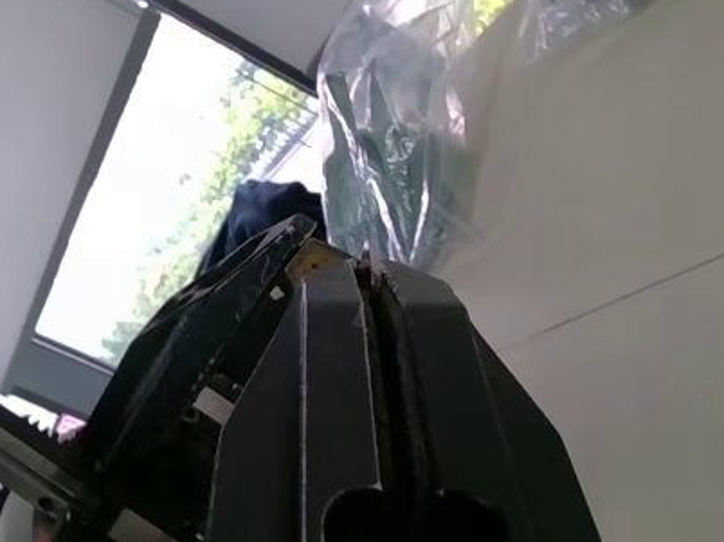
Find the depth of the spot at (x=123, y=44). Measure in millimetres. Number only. 998
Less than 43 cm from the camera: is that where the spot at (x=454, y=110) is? no
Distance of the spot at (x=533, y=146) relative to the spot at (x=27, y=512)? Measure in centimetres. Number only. 41.6
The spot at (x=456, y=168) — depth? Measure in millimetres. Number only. 561
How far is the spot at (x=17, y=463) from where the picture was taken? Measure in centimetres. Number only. 13.0
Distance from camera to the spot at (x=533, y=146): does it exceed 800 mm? no
